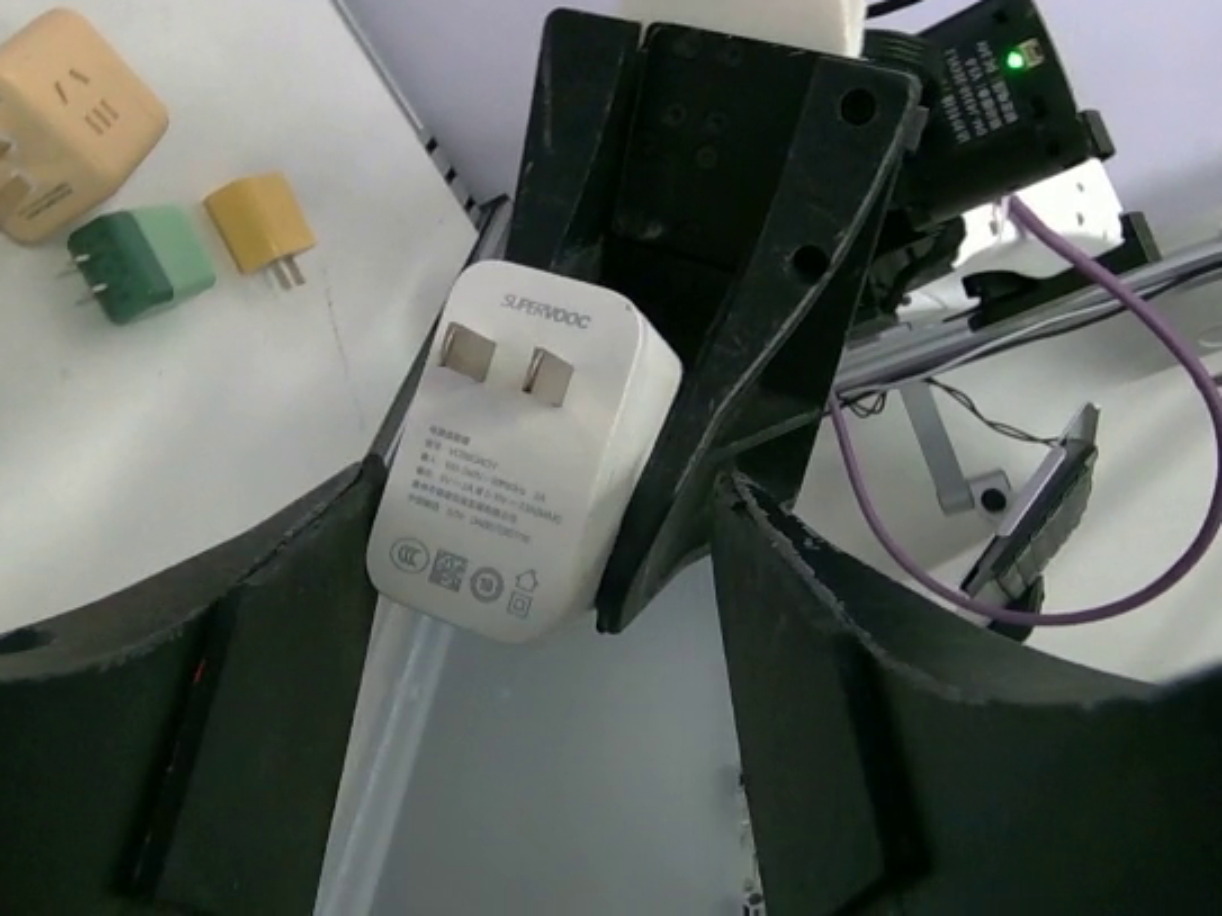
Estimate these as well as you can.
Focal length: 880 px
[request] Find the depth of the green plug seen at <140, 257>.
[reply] 35.3 cm.
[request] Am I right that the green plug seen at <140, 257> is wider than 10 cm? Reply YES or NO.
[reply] NO.
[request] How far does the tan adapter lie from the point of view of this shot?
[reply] 30.1 cm.
